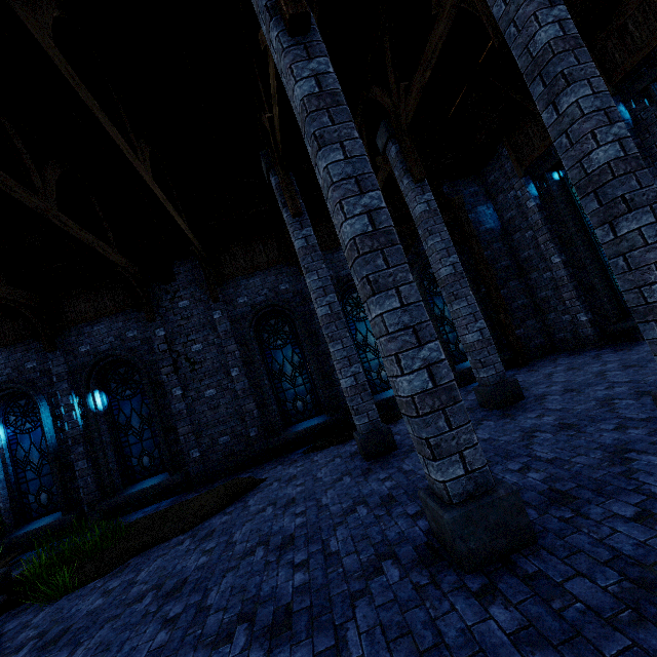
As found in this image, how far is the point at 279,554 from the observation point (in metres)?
4.22

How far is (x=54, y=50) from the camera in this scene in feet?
13.5

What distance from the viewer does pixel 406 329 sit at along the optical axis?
3.14 m

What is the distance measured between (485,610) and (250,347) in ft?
28.9

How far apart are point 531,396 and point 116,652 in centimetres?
791

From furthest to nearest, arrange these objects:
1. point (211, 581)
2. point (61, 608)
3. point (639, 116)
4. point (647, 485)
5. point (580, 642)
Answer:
1. point (639, 116)
2. point (61, 608)
3. point (211, 581)
4. point (647, 485)
5. point (580, 642)

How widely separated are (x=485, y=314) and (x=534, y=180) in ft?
14.6

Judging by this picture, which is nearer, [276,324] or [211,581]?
[211,581]

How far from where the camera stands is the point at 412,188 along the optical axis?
786 cm

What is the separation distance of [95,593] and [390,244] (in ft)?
21.6

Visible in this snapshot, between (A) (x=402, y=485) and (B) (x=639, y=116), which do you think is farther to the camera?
(B) (x=639, y=116)

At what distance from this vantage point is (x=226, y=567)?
4.39 metres

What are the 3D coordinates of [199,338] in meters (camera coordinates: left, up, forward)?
(4.12, -0.31, 10.51)

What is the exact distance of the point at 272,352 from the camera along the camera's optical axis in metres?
11.0

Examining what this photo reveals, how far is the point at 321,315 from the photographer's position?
7.19 m

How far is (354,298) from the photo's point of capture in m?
11.6

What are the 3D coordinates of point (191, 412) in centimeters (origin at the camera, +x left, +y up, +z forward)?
(423, -258, 1014)

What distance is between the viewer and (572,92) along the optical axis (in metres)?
3.80

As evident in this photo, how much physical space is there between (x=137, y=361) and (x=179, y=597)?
7.51m

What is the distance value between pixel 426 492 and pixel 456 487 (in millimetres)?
506

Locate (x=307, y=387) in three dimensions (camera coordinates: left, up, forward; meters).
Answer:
(0.70, -1.97, 10.95)

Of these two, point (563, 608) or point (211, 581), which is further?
point (211, 581)

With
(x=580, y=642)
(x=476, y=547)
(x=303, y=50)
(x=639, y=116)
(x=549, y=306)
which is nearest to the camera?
(x=580, y=642)
